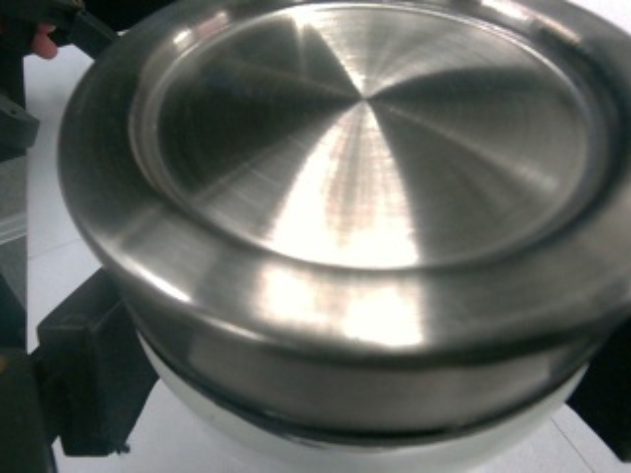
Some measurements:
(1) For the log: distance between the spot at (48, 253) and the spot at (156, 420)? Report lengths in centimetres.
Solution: 12.8 centimetres.
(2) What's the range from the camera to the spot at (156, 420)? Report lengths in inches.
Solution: 7.2 inches.
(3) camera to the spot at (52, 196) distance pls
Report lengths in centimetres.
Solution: 27.4 centimetres.
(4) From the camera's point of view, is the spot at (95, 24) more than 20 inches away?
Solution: No.
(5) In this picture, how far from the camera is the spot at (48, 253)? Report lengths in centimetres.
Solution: 24.5 centimetres.
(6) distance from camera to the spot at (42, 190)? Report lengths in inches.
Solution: 11.0 inches.
